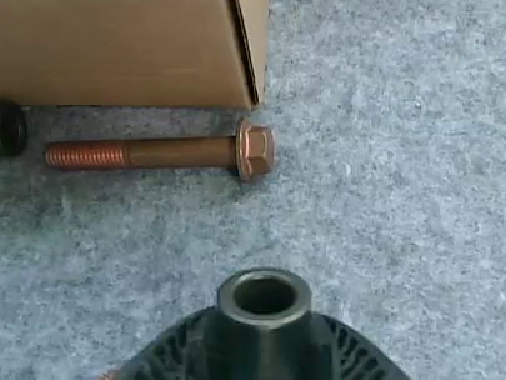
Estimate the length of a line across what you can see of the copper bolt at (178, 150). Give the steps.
True size: about 7.3 cm
Opposite edges: (46, 150), (272, 150)
Size in the image = 272 - 46 = 226 px
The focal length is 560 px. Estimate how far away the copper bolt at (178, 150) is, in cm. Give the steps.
Distance = focal length * true size / size in the image = 560 * 7.3 / 226 = 18.1 cm
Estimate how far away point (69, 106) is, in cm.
19.4
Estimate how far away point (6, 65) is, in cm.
16.3
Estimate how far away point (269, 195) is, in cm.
18.9
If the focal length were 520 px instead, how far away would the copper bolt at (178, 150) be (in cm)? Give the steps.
Distance = focal length * true size / size in the image = 520 * 7.3 / 226 = 16.8 cm
